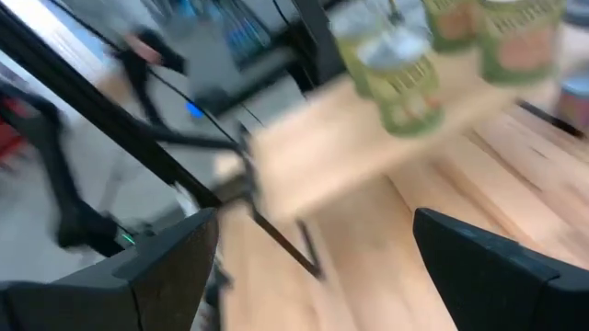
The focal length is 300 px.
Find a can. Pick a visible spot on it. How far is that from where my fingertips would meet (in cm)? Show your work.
Where the fingertips would meet: at (321, 219), depth ≈ 10.9 cm
Can: at (401, 76), depth ≈ 27.8 cm
Forward = object depth − fingertip depth = 27.8 − 10.9 = 16.9 cm
Right of the fingertips ≈ 9.1 cm
Down from the fingertips ≈ -10.3 cm
Straight-line distance = √(forward² + right² + down²) = √(16.9² + 9.1² + (-10.3)²) = 21.8 cm
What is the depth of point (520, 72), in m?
0.30
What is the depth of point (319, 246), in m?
0.47
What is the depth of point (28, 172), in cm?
447.1
